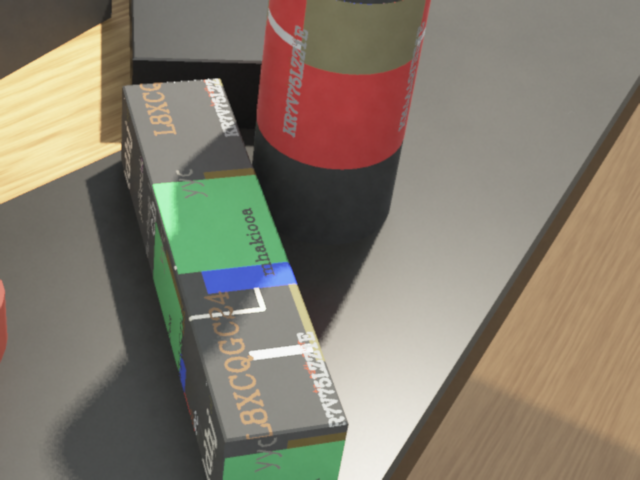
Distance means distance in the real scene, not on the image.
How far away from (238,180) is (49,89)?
5.38 inches

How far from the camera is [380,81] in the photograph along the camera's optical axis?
502 millimetres

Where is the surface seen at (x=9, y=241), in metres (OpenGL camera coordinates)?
(-0.122, -0.001, -0.534)

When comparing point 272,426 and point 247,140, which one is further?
point 247,140

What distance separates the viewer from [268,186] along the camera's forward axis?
546 millimetres

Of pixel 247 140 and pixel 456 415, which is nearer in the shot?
pixel 247 140

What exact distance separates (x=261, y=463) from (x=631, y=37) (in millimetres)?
360

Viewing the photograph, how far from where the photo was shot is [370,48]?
1.607 ft

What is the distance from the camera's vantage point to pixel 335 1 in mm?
477

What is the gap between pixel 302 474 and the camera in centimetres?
44.6

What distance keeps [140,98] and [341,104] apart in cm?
9.0

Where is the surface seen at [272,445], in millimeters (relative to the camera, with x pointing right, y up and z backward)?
(-15, -65, -431)

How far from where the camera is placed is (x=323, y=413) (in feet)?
1.429

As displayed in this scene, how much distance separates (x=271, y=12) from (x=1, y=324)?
150mm

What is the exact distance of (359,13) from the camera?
479 millimetres

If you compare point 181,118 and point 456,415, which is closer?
point 181,118

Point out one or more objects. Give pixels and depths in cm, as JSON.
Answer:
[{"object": "box", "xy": [227, 290], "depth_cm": 47.2}]

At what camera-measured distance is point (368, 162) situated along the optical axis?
1.734 ft
